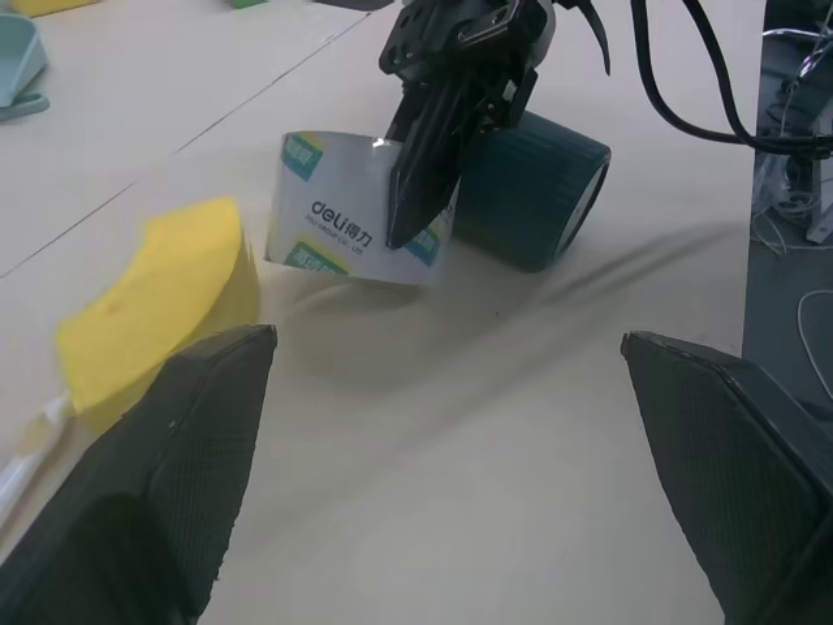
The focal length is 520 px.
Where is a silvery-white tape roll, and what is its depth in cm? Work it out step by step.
Location: (327, 210)
Endpoints: (352, 277), (374, 138)
Apparent span = sqrt((374 - 352)^2 + (277 - 138)^2) = 141 px
True span ≈ 6.4 cm
Distance from the camera = focal length * true span / apparent span = 520 * 6.4 / 141 = 23.6 cm
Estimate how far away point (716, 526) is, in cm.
7.2
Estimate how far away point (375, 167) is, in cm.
23.3
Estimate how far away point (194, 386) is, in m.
0.07
